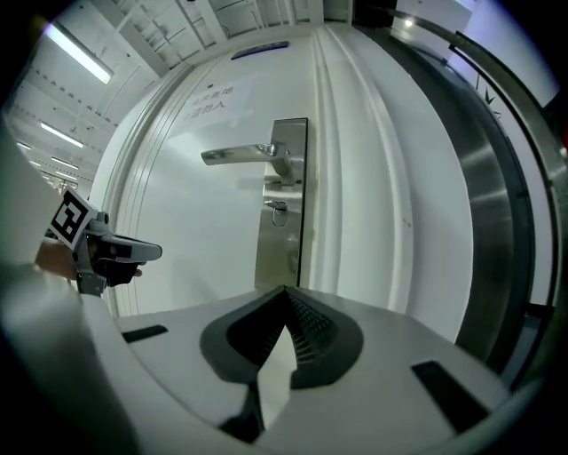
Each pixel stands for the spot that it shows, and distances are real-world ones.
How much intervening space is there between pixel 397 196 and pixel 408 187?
0.081ft

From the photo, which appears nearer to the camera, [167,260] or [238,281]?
[238,281]

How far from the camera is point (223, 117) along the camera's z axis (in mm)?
291

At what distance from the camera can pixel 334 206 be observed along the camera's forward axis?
0.576ft

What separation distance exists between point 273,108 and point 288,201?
0.250 m

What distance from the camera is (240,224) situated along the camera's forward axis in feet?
0.753

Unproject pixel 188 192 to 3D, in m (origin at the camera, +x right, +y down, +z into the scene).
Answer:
(-0.224, -0.074, 0.267)

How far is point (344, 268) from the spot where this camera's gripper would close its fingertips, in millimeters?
95

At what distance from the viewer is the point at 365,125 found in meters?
0.168

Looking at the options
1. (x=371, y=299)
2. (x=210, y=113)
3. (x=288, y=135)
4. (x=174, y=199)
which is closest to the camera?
(x=371, y=299)

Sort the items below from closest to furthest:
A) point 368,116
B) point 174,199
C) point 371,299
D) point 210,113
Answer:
point 371,299 → point 368,116 → point 174,199 → point 210,113

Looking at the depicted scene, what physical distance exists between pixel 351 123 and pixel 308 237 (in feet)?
0.662

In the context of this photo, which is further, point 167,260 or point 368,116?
point 167,260

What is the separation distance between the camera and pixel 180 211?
26.4 cm

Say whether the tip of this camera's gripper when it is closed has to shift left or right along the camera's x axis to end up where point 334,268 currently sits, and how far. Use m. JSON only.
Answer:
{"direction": "right", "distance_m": 0.069}

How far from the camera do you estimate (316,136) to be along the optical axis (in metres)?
0.227

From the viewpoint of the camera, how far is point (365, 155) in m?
0.164

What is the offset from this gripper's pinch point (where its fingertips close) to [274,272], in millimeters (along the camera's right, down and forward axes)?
(-10, 21, 94)

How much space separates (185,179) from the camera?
27.7 cm

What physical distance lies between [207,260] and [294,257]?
0.551 feet

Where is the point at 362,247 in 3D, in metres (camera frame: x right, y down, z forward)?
(0.095, 0.028, 0.151)

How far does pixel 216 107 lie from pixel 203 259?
436mm

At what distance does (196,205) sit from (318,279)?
274mm

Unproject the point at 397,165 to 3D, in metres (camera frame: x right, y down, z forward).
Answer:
(0.153, -0.081, 0.144)

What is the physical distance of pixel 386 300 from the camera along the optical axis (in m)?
0.126

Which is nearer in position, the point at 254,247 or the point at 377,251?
the point at 377,251

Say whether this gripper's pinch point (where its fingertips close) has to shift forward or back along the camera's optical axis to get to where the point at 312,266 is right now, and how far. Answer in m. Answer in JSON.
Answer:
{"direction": "forward", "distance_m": 0.081}
